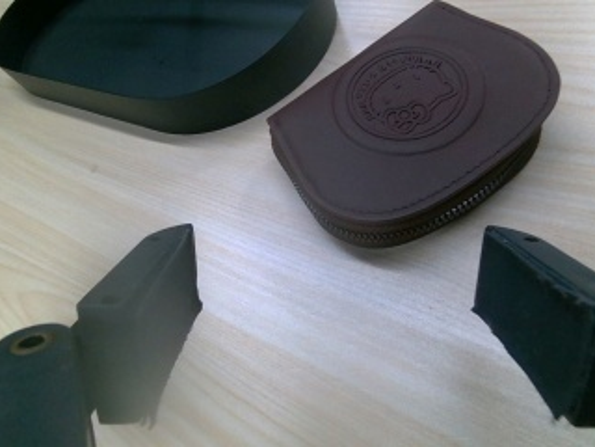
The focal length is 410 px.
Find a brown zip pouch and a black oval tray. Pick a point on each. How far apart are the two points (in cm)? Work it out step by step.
Brown zip pouch: pixel (406, 136), depth ~ 15.6 cm
Black oval tray: pixel (177, 66), depth ~ 27.1 cm
Gap in the image plane ~ 14.3 cm
Depth gap = 27.1 - 15.6 = 11.5 cm
Total distance = sqrt(gap in the image plane**2 + depth gap**2) = sqrt(14.3**2 + 11.5**2) = 18.4 cm
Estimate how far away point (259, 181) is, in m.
0.203
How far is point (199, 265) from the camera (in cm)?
18.9
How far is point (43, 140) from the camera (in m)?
0.278
